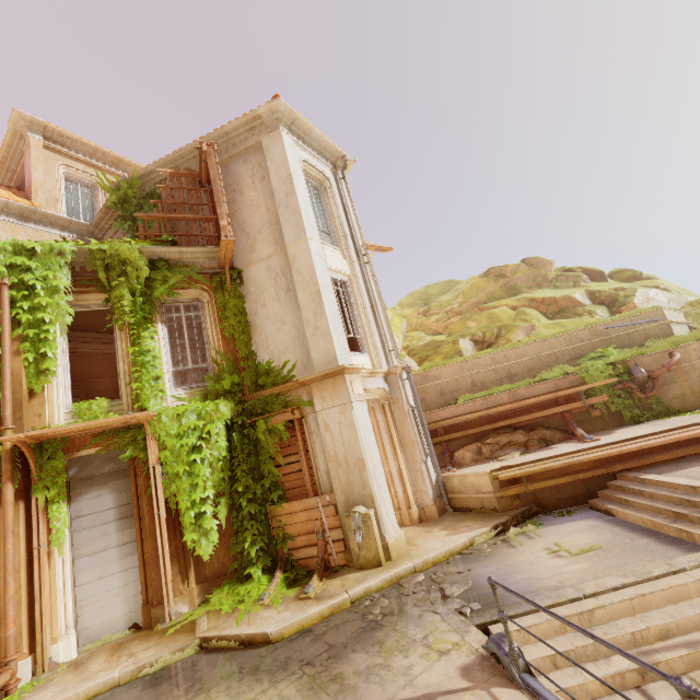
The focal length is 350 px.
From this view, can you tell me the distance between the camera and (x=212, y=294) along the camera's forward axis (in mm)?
10305

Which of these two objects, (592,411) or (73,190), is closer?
(592,411)

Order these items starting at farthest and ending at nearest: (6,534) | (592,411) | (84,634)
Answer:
(592,411) > (84,634) > (6,534)

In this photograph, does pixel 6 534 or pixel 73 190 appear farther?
pixel 73 190

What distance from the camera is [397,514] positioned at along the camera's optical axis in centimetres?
1032

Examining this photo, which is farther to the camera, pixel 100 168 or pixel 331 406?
pixel 100 168

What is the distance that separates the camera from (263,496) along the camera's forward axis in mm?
8891

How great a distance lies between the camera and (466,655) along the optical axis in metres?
4.45

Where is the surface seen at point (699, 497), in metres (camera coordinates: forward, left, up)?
(6.29, -6.28, -2.65)

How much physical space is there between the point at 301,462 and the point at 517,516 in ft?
18.0

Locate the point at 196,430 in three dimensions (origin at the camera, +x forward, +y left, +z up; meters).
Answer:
(8.76, 3.85, -2.01)

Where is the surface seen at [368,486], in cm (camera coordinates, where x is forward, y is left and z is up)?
(820, -42, -319)

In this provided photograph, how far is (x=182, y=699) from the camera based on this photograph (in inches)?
199

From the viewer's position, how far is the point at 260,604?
714 centimetres

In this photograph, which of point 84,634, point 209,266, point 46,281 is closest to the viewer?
point 84,634

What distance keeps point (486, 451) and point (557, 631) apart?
6.60 meters

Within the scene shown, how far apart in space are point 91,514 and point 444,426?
10307mm

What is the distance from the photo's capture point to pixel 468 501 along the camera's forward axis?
32.3ft

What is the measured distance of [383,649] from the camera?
5020mm

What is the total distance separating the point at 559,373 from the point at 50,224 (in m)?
18.8

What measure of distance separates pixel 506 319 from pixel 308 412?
1627 cm

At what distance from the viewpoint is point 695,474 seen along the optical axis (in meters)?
7.22

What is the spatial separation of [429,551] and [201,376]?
1141cm
